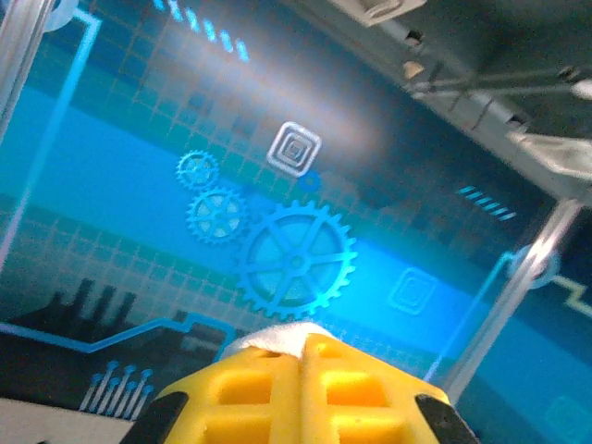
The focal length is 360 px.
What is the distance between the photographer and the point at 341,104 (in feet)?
2.392

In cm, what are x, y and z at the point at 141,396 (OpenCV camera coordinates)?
(-34.7, 39.1, 79.8)

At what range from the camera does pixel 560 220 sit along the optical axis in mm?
936

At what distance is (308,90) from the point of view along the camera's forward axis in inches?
27.69

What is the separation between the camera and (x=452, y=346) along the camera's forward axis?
1.007 metres

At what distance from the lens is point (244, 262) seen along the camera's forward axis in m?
0.778

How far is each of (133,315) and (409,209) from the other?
2.140ft

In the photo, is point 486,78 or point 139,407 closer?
point 139,407

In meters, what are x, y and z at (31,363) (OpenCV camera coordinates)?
(-0.530, 0.284, 0.715)

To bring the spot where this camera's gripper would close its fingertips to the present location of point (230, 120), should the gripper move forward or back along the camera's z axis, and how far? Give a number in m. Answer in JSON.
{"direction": "forward", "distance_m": 0.590}

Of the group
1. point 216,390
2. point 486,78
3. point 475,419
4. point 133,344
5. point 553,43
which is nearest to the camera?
point 216,390

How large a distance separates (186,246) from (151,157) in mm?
188

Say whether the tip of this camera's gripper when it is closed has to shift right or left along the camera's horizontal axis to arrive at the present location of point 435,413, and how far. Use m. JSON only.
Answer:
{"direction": "right", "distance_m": 0.021}

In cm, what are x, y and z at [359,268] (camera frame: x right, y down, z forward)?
(15.1, 11.2, 85.9)

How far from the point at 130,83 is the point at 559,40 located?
3.726 meters

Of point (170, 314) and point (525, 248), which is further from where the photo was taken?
point (525, 248)

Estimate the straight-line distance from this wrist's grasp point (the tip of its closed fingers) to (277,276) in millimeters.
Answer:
722

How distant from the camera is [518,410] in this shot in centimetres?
86.5

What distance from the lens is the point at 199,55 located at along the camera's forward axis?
0.637 m

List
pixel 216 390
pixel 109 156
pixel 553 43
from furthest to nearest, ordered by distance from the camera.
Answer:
pixel 553 43
pixel 109 156
pixel 216 390

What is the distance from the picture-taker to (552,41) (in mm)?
3099

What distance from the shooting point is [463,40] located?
342.7cm

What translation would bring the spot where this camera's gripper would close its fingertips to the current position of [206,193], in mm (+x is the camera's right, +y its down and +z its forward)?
(-178, -89, 620)

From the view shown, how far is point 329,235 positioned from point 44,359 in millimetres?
641

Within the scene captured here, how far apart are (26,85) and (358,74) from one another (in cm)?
58.6

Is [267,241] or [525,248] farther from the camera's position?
[525,248]

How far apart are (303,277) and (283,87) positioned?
0.410 m
